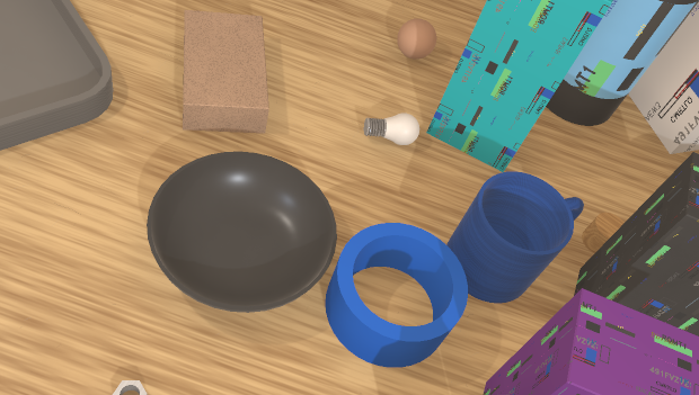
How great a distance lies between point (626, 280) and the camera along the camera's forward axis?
50.8 centimetres

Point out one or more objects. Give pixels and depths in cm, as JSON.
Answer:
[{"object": "ball", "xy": [416, 38], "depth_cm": 69.3}]

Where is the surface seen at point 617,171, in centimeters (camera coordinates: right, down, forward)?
(26.3, -2.5, 69.0)

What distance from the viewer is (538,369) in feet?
1.381

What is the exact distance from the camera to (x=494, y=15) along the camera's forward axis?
0.548m

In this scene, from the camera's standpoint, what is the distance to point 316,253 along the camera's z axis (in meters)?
0.540

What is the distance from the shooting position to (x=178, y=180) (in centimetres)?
53.8

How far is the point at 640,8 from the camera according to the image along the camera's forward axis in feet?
1.986

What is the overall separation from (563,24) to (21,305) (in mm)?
444

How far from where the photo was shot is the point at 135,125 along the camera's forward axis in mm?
599

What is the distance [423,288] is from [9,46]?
0.421m

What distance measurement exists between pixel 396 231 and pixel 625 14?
0.288 meters

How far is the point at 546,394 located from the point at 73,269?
1.121 ft

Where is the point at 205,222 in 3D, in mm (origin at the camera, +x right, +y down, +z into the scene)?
(-115, 20, 553)

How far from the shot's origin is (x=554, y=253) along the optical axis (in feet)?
1.693
